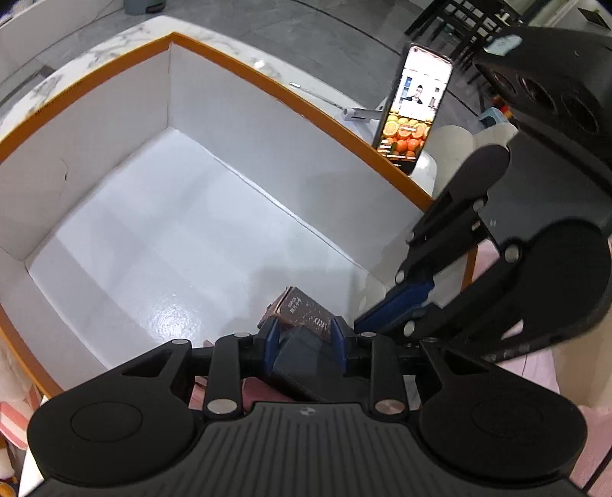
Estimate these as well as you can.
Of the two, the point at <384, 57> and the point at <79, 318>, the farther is the point at <384, 57>.
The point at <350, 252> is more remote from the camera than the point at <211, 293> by 4.8 cm.
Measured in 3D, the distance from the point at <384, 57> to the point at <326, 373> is 190.9 cm.
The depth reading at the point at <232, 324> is 21.3 cm.
